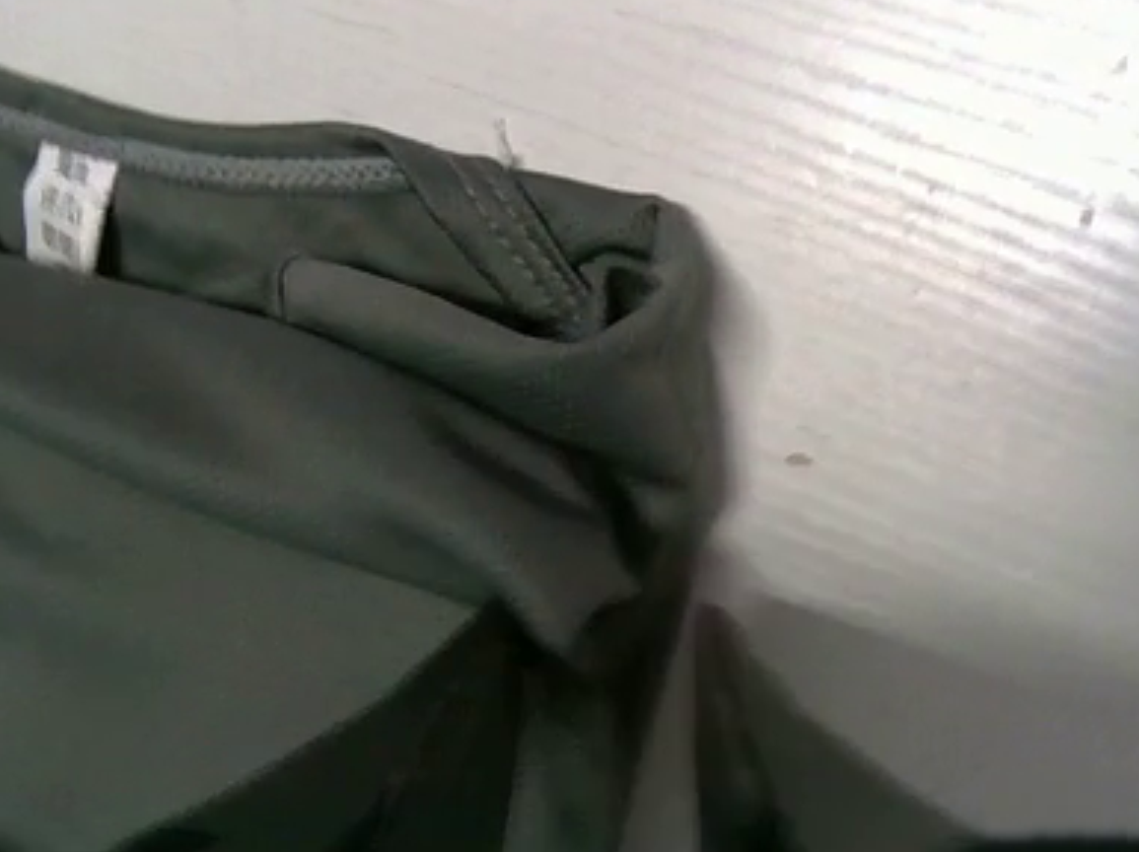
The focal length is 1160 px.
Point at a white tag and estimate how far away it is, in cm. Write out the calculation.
Pixel: (66, 190)
Edge pixels: (51, 263), (76, 154)
Apparent span = √((76 - 51)² + (263 - 154)²) = 112 px
Physical span ≈ 1.9 cm
Depth = focal length × physical span / apparent span = 1160 × 1.9 / 112 = 19.7 cm
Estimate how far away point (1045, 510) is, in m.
0.141
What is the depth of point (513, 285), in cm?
16.2
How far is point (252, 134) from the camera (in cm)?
18.4
